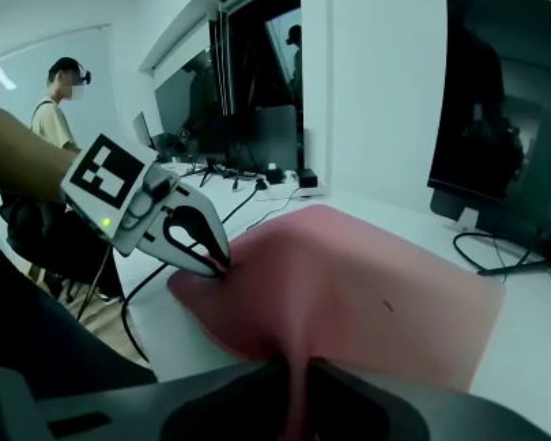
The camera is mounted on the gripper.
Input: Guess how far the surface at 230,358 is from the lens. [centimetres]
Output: 19.3 cm
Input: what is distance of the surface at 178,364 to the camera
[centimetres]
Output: 19.2 cm
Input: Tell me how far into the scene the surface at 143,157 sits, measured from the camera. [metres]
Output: 0.188 m
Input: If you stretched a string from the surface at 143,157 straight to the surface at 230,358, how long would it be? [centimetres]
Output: 22.6 cm
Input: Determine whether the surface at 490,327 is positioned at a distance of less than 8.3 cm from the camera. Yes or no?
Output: no
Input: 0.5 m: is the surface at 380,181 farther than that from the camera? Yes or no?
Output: yes
